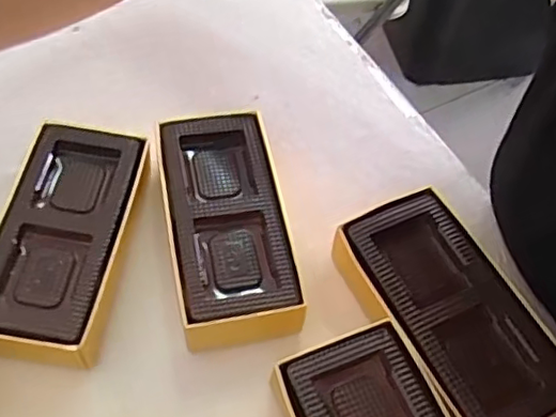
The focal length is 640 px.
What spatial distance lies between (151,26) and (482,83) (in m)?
1.124

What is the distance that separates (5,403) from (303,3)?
304 mm

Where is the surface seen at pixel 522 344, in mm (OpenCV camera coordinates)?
(105, 59, 282)

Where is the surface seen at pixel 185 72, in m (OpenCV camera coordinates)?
(-0.058, -0.085, 0.399)

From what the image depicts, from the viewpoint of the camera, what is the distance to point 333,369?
10.59 inches

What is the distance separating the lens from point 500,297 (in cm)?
29.4

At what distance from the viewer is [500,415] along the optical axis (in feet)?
0.869

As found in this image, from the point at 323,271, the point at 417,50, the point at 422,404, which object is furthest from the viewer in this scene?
the point at 417,50

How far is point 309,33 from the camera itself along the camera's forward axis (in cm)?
42.0

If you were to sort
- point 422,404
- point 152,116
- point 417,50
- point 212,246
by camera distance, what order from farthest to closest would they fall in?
point 417,50 > point 152,116 > point 212,246 > point 422,404

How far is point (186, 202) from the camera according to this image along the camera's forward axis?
305 mm

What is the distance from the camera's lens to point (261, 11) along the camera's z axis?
1.413ft

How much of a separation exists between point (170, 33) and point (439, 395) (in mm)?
274

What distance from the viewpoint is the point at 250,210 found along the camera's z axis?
308 millimetres

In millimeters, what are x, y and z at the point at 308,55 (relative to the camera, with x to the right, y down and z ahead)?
(19, -98, 411)

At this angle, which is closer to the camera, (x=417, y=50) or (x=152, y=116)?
(x=152, y=116)

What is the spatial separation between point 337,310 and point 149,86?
0.587 ft

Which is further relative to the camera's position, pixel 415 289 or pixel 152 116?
pixel 152 116

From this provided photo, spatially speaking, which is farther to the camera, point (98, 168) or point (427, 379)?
point (98, 168)

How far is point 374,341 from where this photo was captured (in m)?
0.274

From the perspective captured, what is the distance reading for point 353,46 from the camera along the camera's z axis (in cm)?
41.4

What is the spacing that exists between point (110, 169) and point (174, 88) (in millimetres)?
96

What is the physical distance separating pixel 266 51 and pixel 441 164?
0.133 metres
